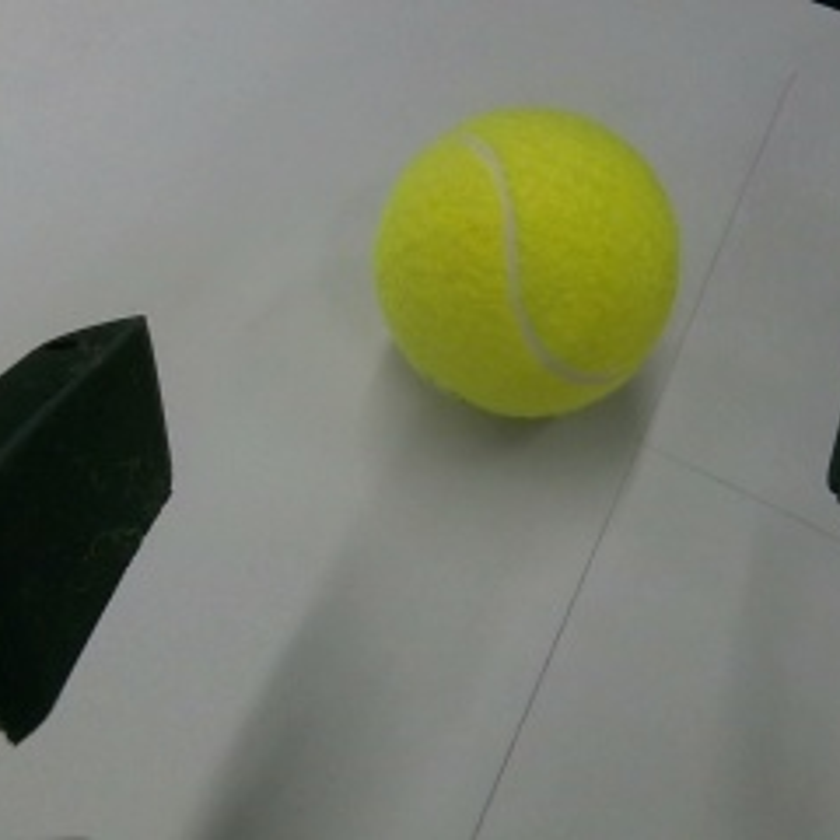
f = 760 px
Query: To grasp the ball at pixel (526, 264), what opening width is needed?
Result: It measures about 6.2 cm.
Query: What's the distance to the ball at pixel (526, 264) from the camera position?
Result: I'd estimate 14.0 cm.
